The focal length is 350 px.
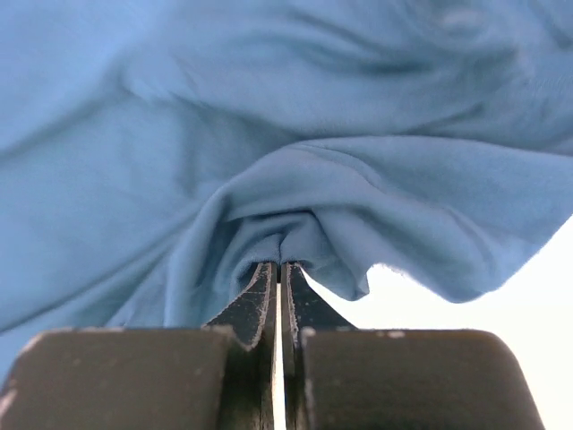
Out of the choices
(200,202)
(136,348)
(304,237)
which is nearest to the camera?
(136,348)

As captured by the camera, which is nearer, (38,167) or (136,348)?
(136,348)

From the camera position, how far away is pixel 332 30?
0.186m

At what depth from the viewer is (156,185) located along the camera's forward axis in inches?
7.88

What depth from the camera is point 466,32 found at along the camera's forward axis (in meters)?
0.185

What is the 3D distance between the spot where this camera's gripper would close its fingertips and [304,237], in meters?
0.029

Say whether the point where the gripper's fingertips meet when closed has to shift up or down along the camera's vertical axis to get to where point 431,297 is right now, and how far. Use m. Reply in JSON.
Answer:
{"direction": "down", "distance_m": 0.025}

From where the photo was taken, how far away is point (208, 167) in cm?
20.2

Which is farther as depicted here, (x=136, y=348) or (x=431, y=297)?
(x=431, y=297)

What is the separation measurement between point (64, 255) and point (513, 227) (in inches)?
9.94

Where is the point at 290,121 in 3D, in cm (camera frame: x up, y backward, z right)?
(5.2, -19.2, 0.3)

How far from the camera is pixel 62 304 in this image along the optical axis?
204mm

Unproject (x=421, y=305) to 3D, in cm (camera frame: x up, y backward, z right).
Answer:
(-5.0, -19.4, 7.6)

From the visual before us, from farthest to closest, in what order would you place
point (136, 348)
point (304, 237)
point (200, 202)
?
point (200, 202), point (304, 237), point (136, 348)

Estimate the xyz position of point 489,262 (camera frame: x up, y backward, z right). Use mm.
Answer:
(-24, -176, 104)

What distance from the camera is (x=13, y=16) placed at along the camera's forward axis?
204 mm

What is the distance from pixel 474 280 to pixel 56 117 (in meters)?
0.248

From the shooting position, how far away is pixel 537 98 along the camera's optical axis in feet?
0.611

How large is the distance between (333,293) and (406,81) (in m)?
0.124

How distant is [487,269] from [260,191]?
0.121 meters

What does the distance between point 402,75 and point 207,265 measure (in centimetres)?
14.9

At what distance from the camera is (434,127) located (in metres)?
0.191

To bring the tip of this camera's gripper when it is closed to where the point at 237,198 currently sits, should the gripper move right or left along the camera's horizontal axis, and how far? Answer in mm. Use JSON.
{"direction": "left", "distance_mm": 22}

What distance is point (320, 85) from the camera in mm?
195

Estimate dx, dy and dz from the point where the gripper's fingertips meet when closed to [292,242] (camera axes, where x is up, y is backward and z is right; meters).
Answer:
(0.008, -0.021, 0.006)

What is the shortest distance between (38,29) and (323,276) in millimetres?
218
